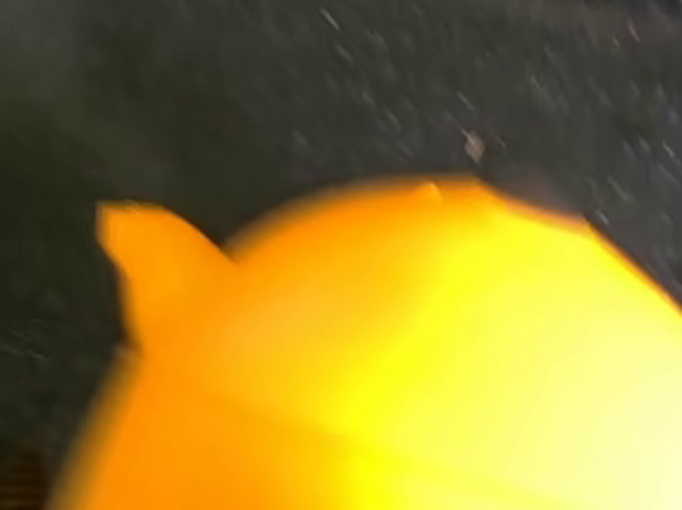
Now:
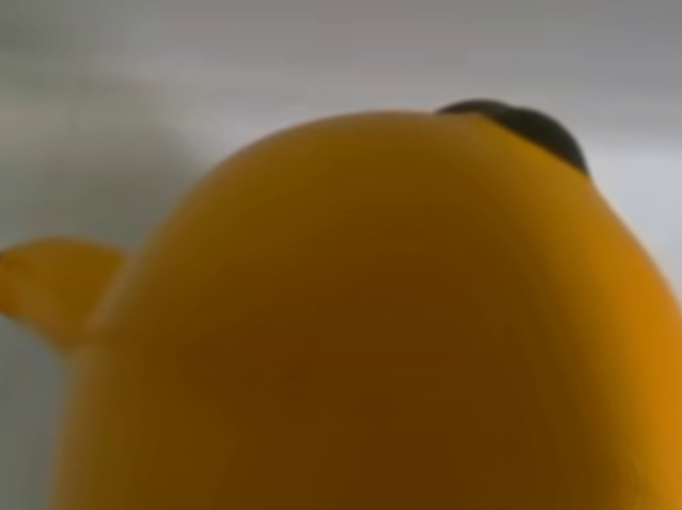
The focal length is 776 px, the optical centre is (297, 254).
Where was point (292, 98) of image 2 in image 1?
out of view
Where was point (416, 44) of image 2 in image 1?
out of view
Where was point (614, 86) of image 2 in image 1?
out of view
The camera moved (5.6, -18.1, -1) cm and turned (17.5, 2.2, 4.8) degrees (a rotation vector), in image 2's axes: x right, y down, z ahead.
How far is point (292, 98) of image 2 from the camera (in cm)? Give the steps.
Same point in image 1: out of view, so can't triangulate
Estimated depth: about 20.9 cm
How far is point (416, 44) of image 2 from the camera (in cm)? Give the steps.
Same point in image 1: out of view, so can't triangulate
Estimated depth: about 21.6 cm
